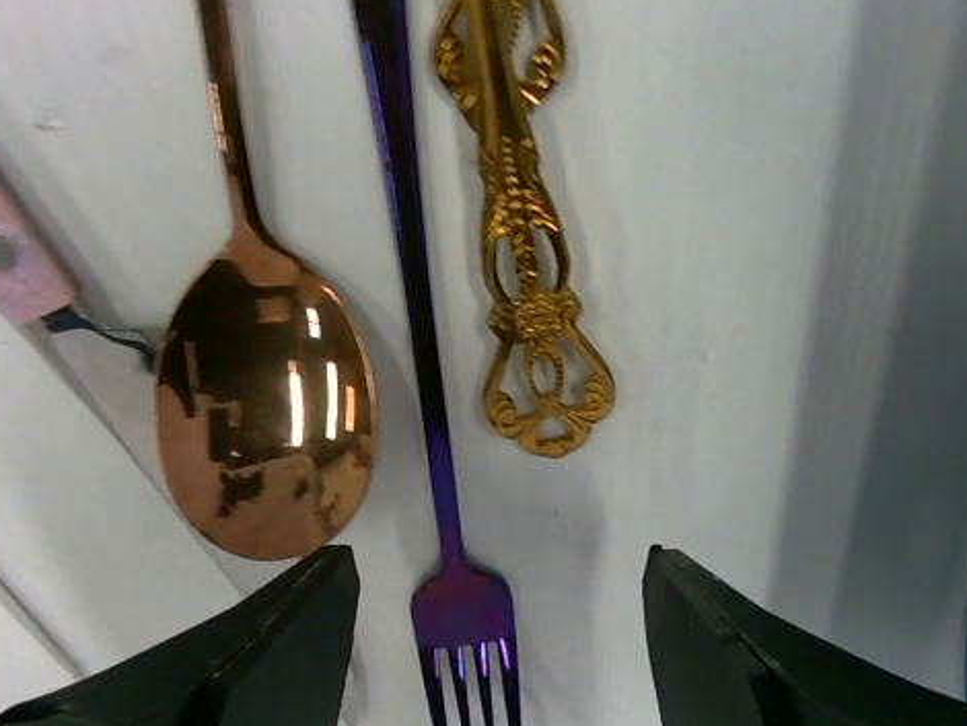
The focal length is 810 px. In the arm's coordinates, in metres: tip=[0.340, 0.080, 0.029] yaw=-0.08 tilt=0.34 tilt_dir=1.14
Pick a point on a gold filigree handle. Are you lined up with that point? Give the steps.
Gold filigree handle: pixel (564, 404)
Spot straight below the gripper: (482, 489)
Offset right in the picture ~ 0.016 m
Offset up in the picture ~ 0.020 m
Picture right, in the arm's axes = (cos(yaw), sin(yaw)) = (cos(-0.08), sin(-0.08)) = (0.997, -0.080)
Picture up, in the arm's axes = (-sin(yaw), cos(yaw)) = (0.080, 0.997)
Move = offset right * picture right + offset up * picture up = 0.016 * (0.997, -0.080) + 0.020 * (0.080, 0.997) = (0.018, 0.019) m
Target = tip + move = (0.340, 0.080) + (0.018, 0.019) = (0.358, 0.099) m
Distance to move = sqrt(0.018**2 + 0.019**2) = 0.026 m
Lined up (within 0.02 m)? 0.026 >= 0.02, so no
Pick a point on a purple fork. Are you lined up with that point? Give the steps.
Purple fork: pixel (463, 618)
Spot straight below the gripper: (482, 489)
Offset right in the picture ~ -0.005 m
Offset up in the picture ~ -0.032 m
Picture right, in the arm's axes = (cos(yaw), sin(yaw)) = (cos(-0.08), sin(-0.08)) = (0.997, -0.080)
Picture up, in the arm's axes = (-sin(yaw), cos(yaw)) = (0.080, 0.997)
Move = offset right * picture right + offset up * picture up = -0.005 * (0.997, -0.080) + (-0.032) * (0.080, 0.997) = (-0.008, -0.032) m
Target = tip + move = (0.340, 0.080) + (-0.008, -0.032) = (0.332, 0.048) m
Distance to move = sqrt((-0.008)**2 + (-0.032)**2) = 0.033 m
Lined up (within 0.02 m)? 0.033 >= 0.02, so no
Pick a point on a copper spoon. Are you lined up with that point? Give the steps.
Copper spoon: pixel (266, 408)
Spot straight below the gripper: (482, 489)
Offset right in the picture ~ -0.038 m
Offset up in the picture ~ 0.031 m
Picture right, in the arm's axes = (cos(yaw), sin(yaw)) = (cos(-0.08), sin(-0.08)) = (0.997, -0.080)
Picture up, in the arm's axes = (-sin(yaw), cos(yaw)) = (0.080, 0.997)
Move = offset right * picture right + offset up * picture up = -0.038 * (0.997, -0.080) + 0.031 * (0.080, 0.997) = (-0.035, 0.034) m
Target = tip + move = (0.340, 0.080) + (-0.035, 0.034) = (0.305, 0.114) m
Distance to move = sqrt((-0.035)**2 + 0.034**2) = 0.049 m
Lined up (within 0.02 m)? 0.049 >= 0.02, so no
